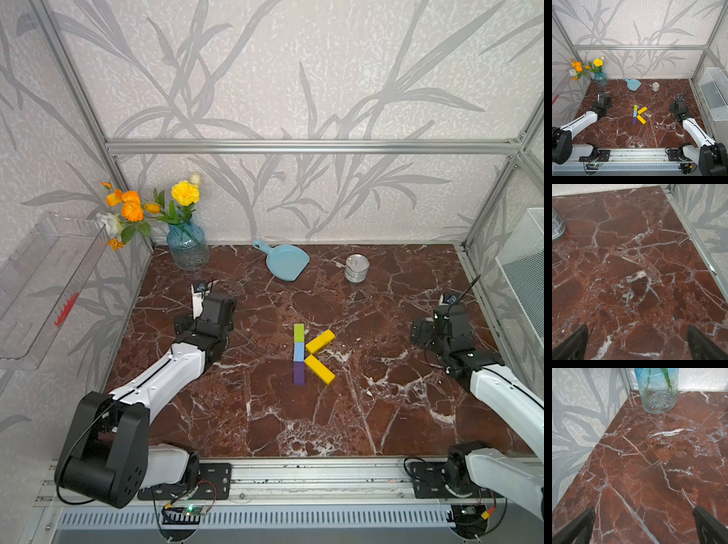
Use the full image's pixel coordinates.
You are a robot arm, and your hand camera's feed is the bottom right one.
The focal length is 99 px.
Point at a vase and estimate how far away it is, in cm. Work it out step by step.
Location: (658, 393)
Edges: (639, 390), (678, 390)
Apparent size = 678 - 639 = 39 px
True size ≈ 12.2 cm
Distance = focal length · true size / apparent size = 99 · 12.2 / 39 = 31.0 cm
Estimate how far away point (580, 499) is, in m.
0.25
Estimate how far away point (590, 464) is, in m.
0.30
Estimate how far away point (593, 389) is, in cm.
33.5
